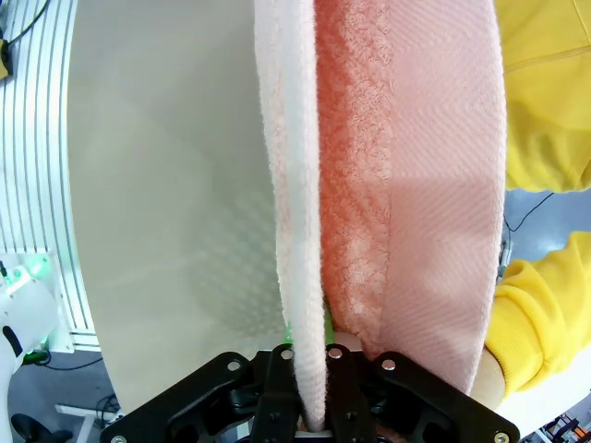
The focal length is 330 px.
### The spot at pixel column 188, row 300 is how far from the camera? Tell me briefly.
About 19.2 inches from the camera.

### In this picture, how far from the camera is the spot at pixel column 183, row 77? Tell me briefly.
Approximately 15.9 inches.

### How far does the camera sit from the spot at pixel column 137, row 171? Tell me briefly.
Maybe 16.7 inches.

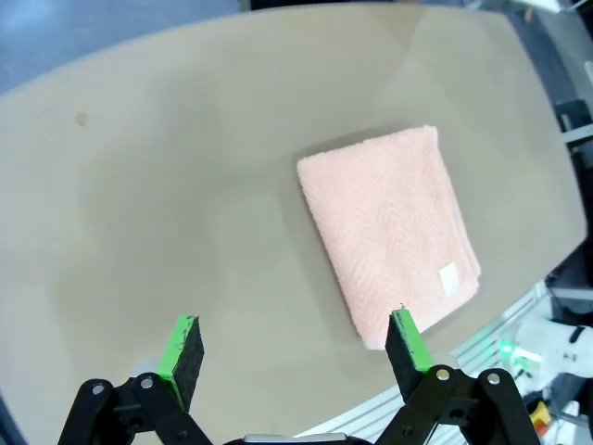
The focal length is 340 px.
### The spot at pixel column 225, row 38 is how far from the camera? Tell me briefly.
About 16.7 inches from the camera.

### In this picture, how far from the camera is the spot at pixel column 545, row 342? Tell me briefly.
Approximately 23.4 inches.

### How far does the camera sit from the spot at pixel column 421, row 279? Tell me briefly.
Maybe 15.8 inches.

